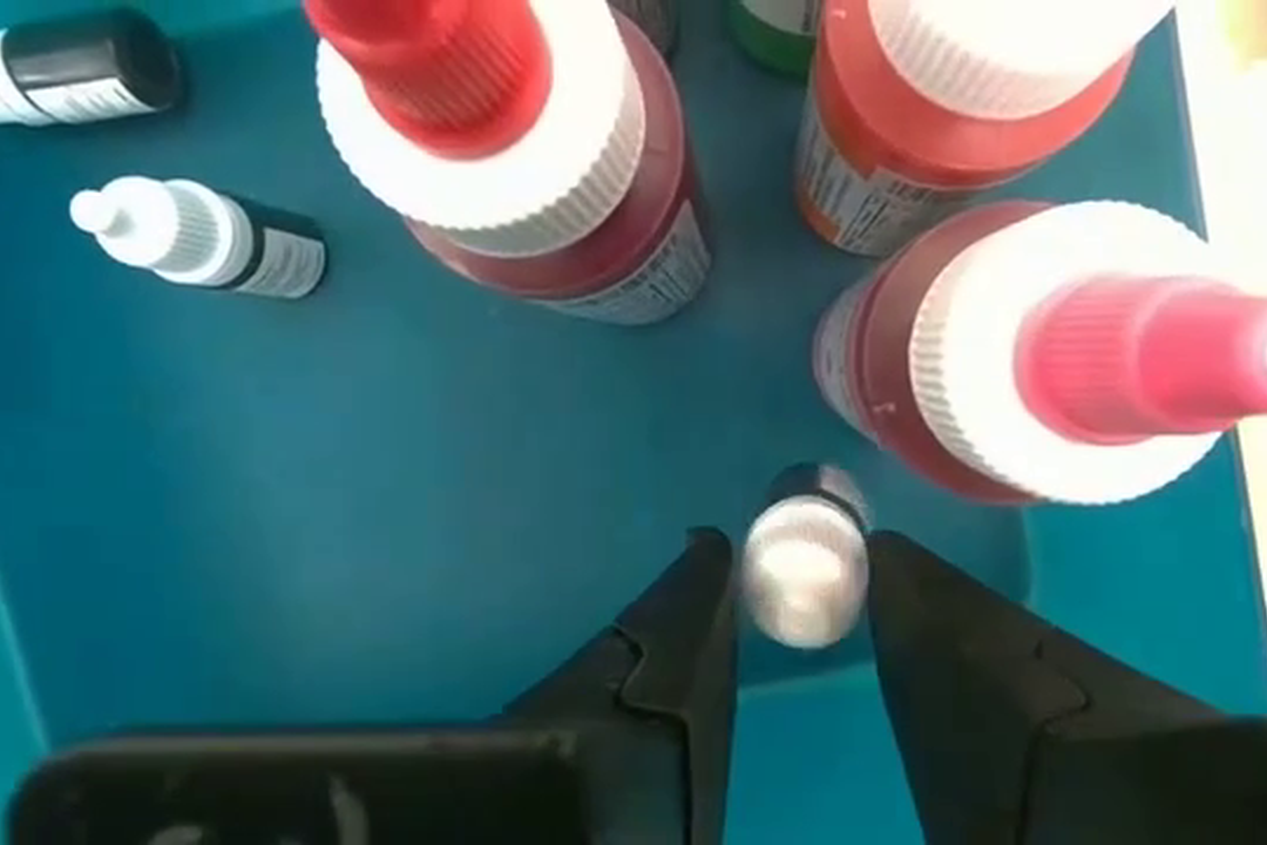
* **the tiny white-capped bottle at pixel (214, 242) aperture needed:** 17 millimeters.
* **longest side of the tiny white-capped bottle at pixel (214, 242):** 47 millimeters.
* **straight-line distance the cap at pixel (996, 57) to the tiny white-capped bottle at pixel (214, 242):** 132 millimeters.
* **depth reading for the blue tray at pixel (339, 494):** 172 millimeters.
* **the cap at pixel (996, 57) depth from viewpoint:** 66 millimeters.
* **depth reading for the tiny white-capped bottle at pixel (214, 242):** 132 millimeters.
